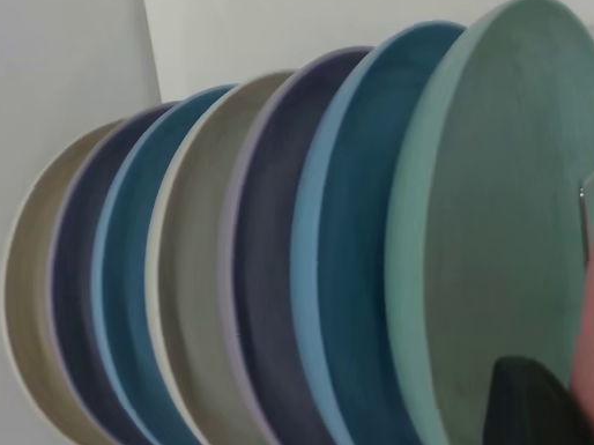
is the spot at x=477, y=347 further away than 0.09 meters from cam
Yes

What depth does the camera see the spot at x=240, y=432 at? Use metres. Leave out the unit.
0.271

Please report the distance between the lens and the spot at x=409, y=202. Use metres. Leave out the unit.
0.192

Report the depth value at the spot at x=252, y=346. Use metres. Leave out the unit.
0.232

The spot at x=252, y=346 to the spot at x=532, y=229, how far? Use metres. Leave out the unit.
0.104

